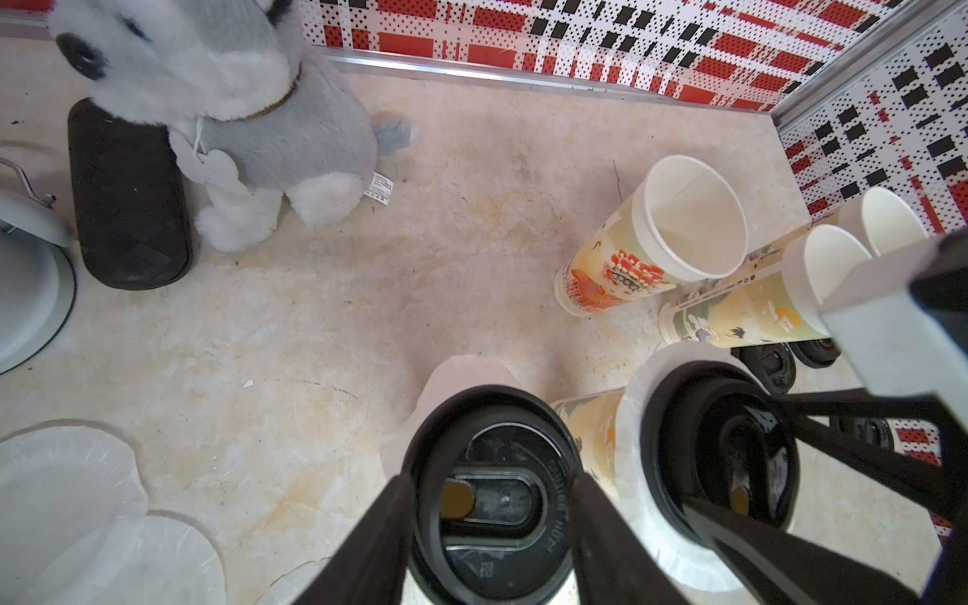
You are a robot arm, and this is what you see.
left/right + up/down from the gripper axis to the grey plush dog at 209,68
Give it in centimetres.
Left: 14.6 cm, up: 10.9 cm.

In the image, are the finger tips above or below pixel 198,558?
Above.

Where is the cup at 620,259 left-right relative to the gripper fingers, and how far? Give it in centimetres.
Right: 10.4 cm.

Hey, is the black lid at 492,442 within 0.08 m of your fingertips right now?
Yep.

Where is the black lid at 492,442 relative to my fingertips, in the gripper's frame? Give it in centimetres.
Right: 0.1 cm, down: 2.9 cm, forward: 4.2 cm.

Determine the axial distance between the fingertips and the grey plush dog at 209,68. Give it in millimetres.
147 mm.

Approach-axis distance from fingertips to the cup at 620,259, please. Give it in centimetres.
19.1 cm.

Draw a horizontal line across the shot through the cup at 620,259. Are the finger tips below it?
Yep.

